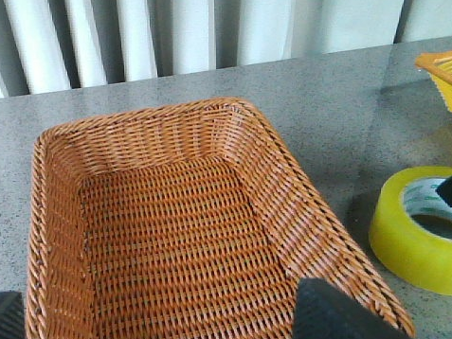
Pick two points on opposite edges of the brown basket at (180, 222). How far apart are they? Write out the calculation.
True size ≈ 24.2 cm
Edges: (27, 294), (340, 224)
Size in pixels = √((340 − 27)² + (294 − 224)²) = 321 px
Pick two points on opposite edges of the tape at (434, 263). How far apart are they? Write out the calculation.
True size ≈ 11.0 cm
Edges: (421, 167), (421, 287)
Size in pixels = 287 − 167 = 120 px
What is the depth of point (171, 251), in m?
0.43
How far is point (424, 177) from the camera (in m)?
0.42
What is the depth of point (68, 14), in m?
0.65
